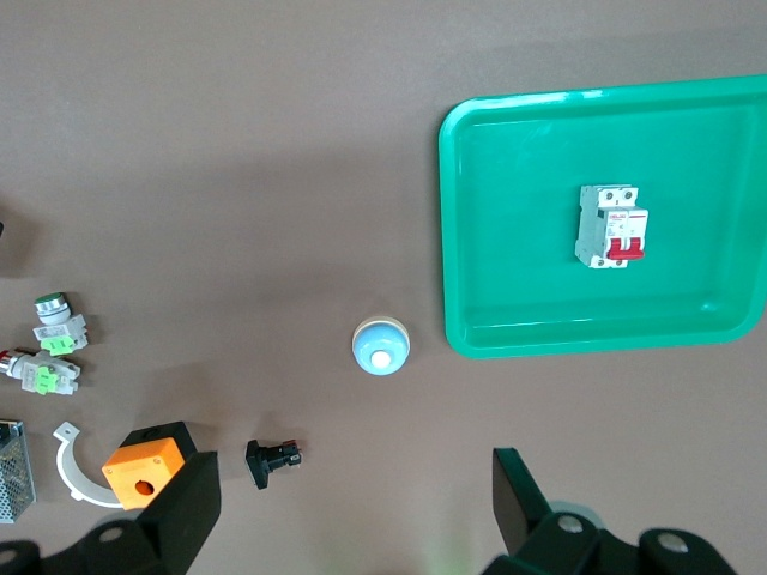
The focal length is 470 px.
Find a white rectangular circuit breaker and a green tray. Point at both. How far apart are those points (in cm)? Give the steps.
White rectangular circuit breaker: at (611, 232), depth: about 41.6 cm
Green tray: at (686, 143), depth: about 45.2 cm
Difference across the image: about 13.1 cm
Depth difference = 45.2 - 41.6 = 3.6 cm
Straight-line distance = sqrt(difference across the image^2 + depth difference^2) = sqrt(13.1^2 + 3.6^2) = 13.6 cm
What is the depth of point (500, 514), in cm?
13.9
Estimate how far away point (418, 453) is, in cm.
58.5
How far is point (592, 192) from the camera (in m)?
0.443
